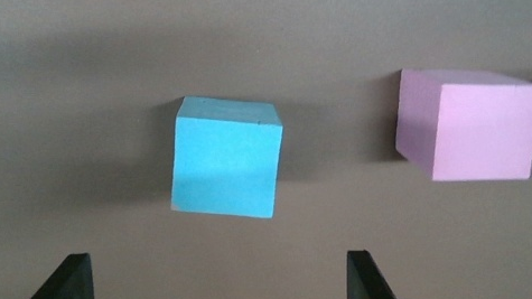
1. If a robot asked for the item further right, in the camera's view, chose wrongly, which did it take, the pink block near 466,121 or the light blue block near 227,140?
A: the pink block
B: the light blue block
B
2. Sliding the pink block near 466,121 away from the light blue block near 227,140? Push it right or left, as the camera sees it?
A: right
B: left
A
